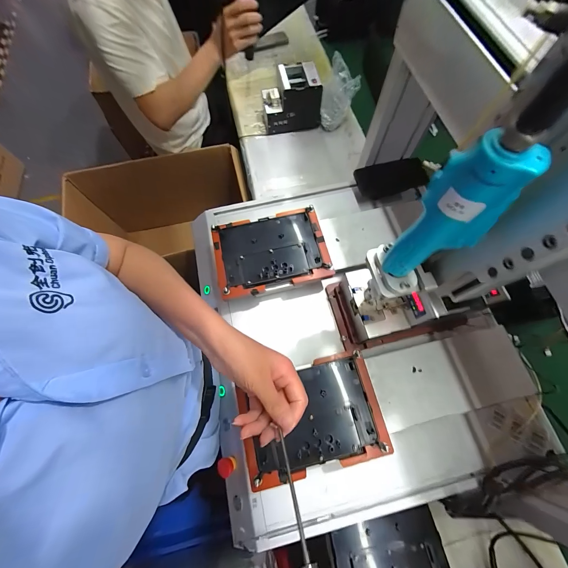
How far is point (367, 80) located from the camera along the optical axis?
4.156 ft

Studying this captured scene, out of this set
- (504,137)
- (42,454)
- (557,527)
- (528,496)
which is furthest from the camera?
(528,496)

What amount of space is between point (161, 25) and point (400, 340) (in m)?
1.104

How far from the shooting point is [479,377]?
1.465ft

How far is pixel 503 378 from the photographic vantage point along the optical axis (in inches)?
16.95

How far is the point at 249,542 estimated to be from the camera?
40.2 cm

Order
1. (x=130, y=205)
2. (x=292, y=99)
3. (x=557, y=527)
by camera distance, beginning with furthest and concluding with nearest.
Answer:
(x=130, y=205) > (x=292, y=99) > (x=557, y=527)

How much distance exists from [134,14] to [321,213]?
71.5 centimetres

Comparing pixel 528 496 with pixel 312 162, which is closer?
pixel 528 496

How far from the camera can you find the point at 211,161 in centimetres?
99.5

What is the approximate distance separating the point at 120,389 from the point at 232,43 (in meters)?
0.880

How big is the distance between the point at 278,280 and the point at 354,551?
0.495 metres

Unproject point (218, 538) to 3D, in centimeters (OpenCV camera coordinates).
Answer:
(-16.9, 65.9, 66.5)

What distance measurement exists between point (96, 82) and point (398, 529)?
1.751m

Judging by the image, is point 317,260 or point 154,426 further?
point 317,260

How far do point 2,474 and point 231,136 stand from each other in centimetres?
140.8

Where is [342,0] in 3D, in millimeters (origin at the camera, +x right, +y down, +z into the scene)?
(234, -1140, 1032)

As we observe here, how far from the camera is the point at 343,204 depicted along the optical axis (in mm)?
593

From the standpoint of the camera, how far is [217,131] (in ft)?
4.115

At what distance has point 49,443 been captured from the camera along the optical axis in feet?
0.546

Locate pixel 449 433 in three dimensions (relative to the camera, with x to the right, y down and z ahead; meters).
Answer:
(0.289, 0.263, 0.449)

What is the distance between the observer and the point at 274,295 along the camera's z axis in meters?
0.536

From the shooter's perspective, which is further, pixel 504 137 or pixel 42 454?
pixel 42 454
